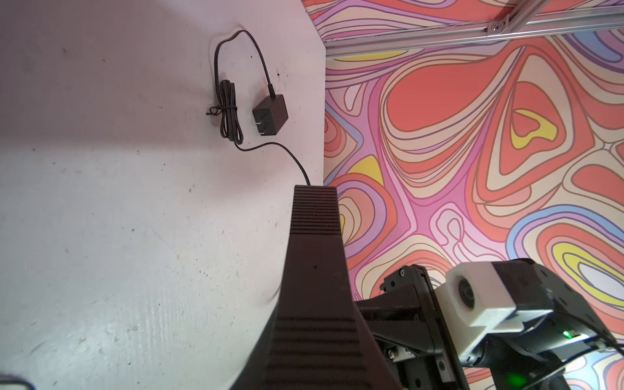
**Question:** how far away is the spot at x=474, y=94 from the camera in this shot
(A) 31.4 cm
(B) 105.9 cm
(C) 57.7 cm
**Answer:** (C) 57.7 cm

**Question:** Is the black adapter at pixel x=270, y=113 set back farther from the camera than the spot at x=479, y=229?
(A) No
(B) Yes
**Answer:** (A) No

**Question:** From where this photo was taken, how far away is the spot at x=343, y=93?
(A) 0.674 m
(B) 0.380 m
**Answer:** (A) 0.674 m

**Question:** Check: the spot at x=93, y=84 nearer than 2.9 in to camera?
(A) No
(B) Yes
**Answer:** (A) No

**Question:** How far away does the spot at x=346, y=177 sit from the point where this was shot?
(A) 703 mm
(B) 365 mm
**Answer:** (A) 703 mm

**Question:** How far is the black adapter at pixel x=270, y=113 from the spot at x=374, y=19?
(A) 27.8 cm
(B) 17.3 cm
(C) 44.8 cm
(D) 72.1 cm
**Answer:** (C) 44.8 cm

